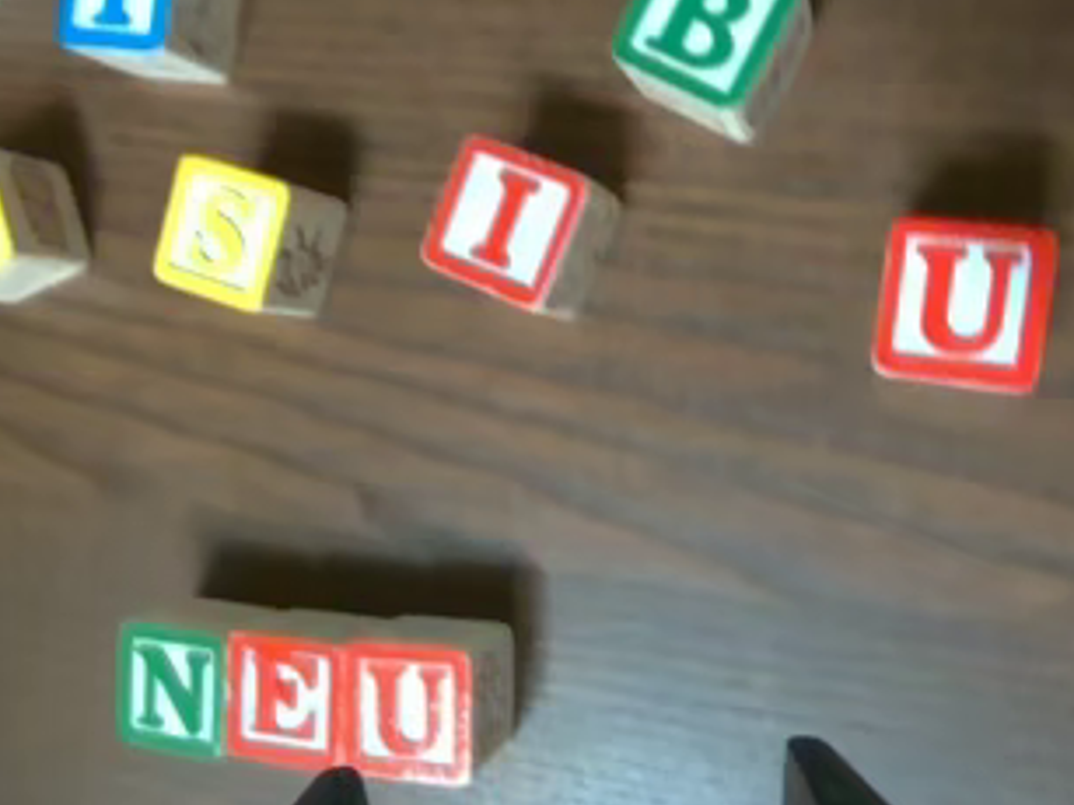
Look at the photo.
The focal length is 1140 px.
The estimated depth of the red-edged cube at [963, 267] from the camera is 213 mm.
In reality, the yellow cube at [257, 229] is 39 mm wide.
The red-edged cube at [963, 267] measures 30 mm across.
